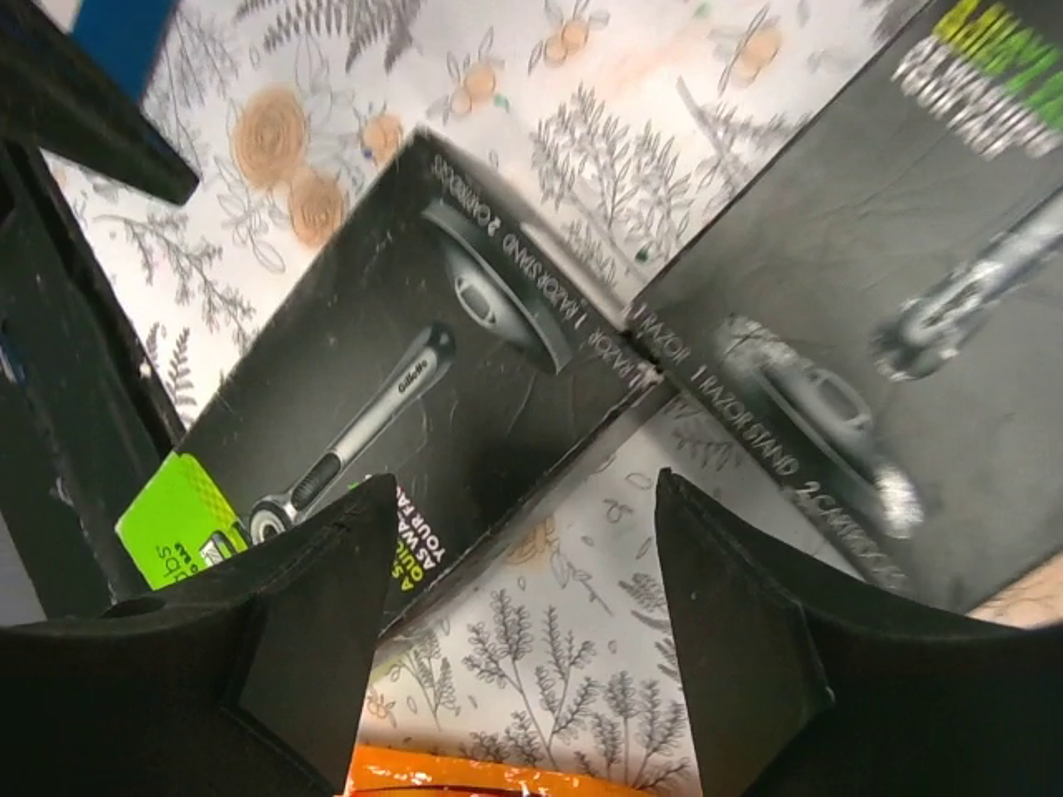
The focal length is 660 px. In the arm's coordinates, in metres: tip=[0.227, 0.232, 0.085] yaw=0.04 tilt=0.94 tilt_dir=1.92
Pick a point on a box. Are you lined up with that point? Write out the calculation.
Box: at (434, 356)
Spot straight below the gripper: (556, 481)
Offset right in the image ≈ -0.035 m
Offset up in the image ≈ 0.033 m
Image right, in the arm's axes = (cos(yaw), sin(yaw)) = (cos(0.04), sin(0.04)) = (0.999, 0.040)
Image up, in the arm's axes = (-sin(yaw), cos(yaw)) = (-0.040, 0.999)
Move = offset right · image right + offset up · image up = -0.035 · (0.999, 0.040) + 0.033 · (-0.040, 0.999) = (-0.036, 0.032) m
New position = tip + move = (0.227, 0.232) + (-0.036, 0.032) = (0.191, 0.264) m
Length of the move = √((-0.036)² + 0.032²) = 0.048 m
Lined up (within 0.02 m)? 0.048 ≥ 0.02, so no
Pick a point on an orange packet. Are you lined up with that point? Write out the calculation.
Orange packet: at (392, 772)
Spot straight below the gripper: (556, 481)
Offset right in the image ≈ -0.079 m
Offset up in the image ≈ -0.113 m
Image right, in the arm's axes = (cos(yaw), sin(yaw)) = (cos(0.04), sin(0.04)) = (0.999, 0.040)
Image up, in the arm's axes = (-sin(yaw), cos(yaw)) = (-0.040, 0.999)
Move = offset right · image right + offset up · image up = -0.079 · (0.999, 0.040) + (-0.113) · (-0.040, 0.999) = (-0.074, -0.116) m
New position = tip + move = (0.227, 0.232) + (-0.074, -0.116) = (0.153, 0.116) m
Length of the move = √((-0.074)² + (-0.116)²) = 0.138 m
Lined up (within 0.02 m)? 0.138 ≥ 0.02, so no
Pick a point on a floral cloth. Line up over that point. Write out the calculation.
Floral cloth: at (628, 115)
Spot straight below the gripper: (556, 481)
Offset right in the image ≈ 0.007 m
Offset up in the image ≈ 0.114 m
Image right, in the arm's axes = (cos(yaw), sin(yaw)) = (cos(0.04), sin(0.04)) = (0.999, 0.040)
Image up, in the arm's axes = (-sin(yaw), cos(yaw)) = (-0.040, 0.999)
Move = offset right · image right + offset up · image up = 0.007 · (0.999, 0.040) + 0.114 · (-0.040, 0.999) = (0.002, 0.114) m
New position = tip + move = (0.227, 0.232) + (0.002, 0.114) = (0.229, 0.346) m
Length of the move = √(0.002² + 0.114²) = 0.114 m
Lined up to begin with (within 0.02 m)? 0.114 ≥ 0.02, so no
